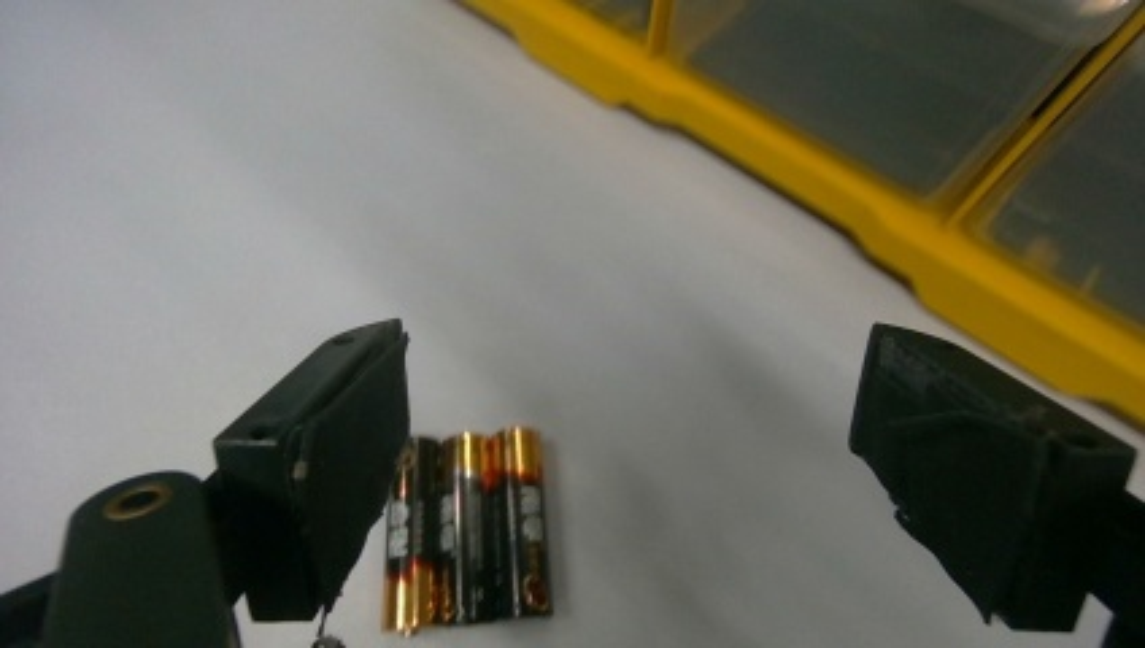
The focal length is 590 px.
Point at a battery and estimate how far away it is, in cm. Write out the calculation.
Position in the image: (411, 519)
Endpoints: (386, 534), (435, 536)
Size in the image = sqrt((435 - 386)^2 + (536 - 534)^2) = 49 px
Actual size: about 1.3 cm
Distance from the camera = focal length * actual size / size in the image = 590 * 1.3 / 49 = 15.7 cm
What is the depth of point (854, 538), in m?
0.166
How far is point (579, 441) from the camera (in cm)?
17.8
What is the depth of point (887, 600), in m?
0.158
